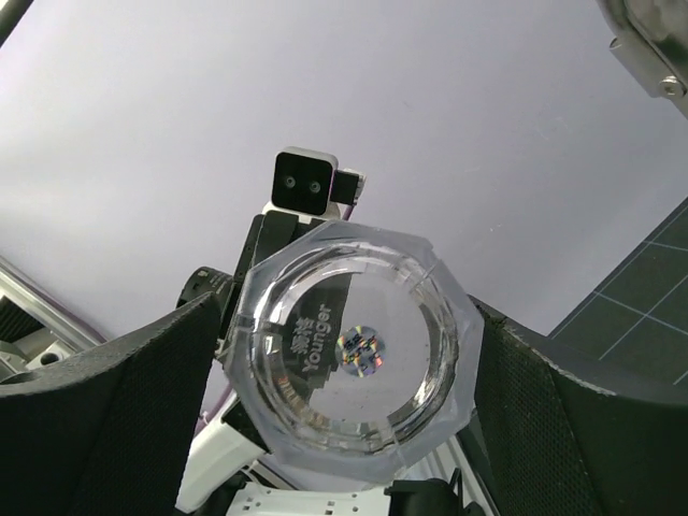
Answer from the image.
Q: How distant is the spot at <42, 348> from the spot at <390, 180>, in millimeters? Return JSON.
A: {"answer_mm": 683}
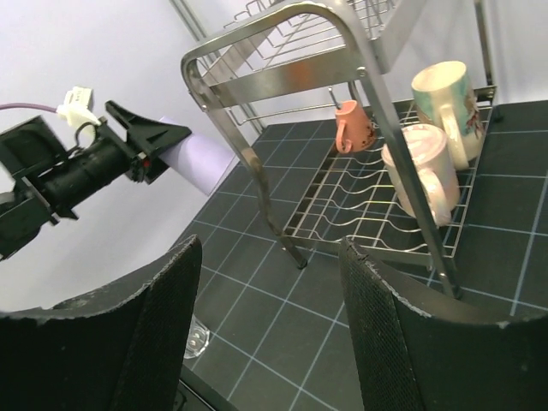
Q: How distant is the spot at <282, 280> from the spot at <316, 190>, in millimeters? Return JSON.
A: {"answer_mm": 212}
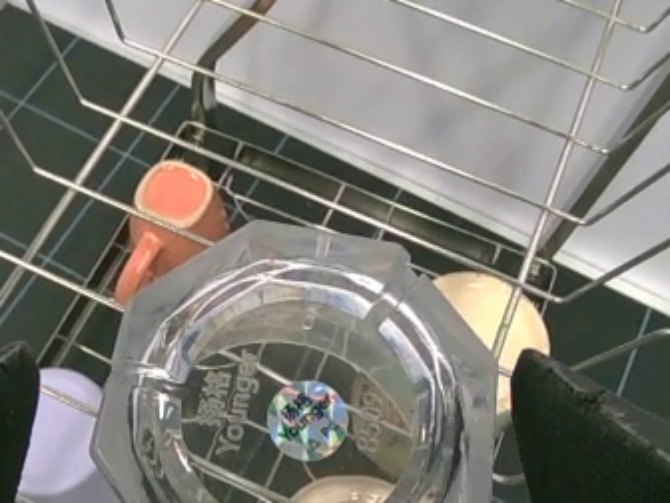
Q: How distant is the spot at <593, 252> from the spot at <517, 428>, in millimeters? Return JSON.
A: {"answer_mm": 491}
